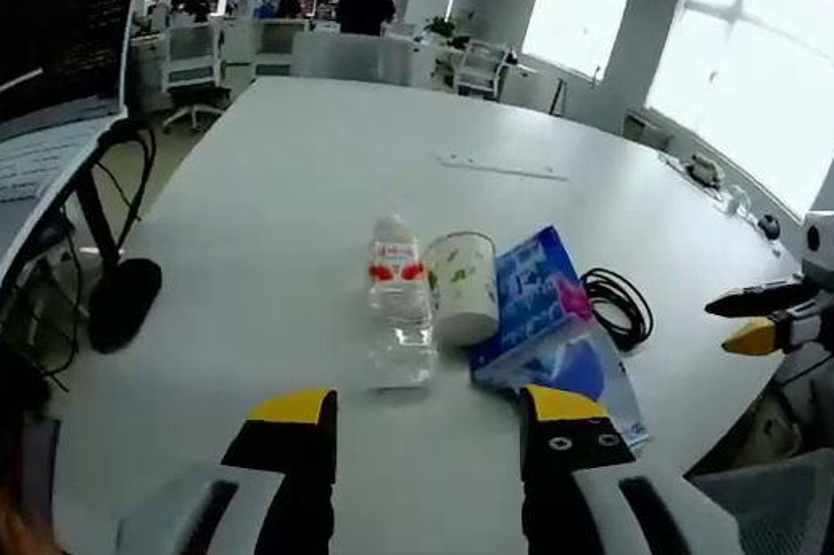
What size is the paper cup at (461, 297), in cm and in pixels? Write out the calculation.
Actual span ≈ 9.5 cm
Edge pixels: (458, 232), (464, 344)
Apparent span = √((464 − 458)² + (344 − 232)²) = 112 px
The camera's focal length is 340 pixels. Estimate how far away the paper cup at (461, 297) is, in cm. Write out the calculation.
Depth = focal length × actual span ÷ apparent span = 340 × 9.5 ÷ 112 = 28.8 cm
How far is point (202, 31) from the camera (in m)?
1.803
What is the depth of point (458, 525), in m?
0.161
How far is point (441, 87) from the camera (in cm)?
321.6
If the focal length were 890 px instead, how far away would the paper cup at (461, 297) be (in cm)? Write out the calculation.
Depth = focal length × actual span ÷ apparent span = 890 × 9.5 ÷ 112 = 75.5 cm
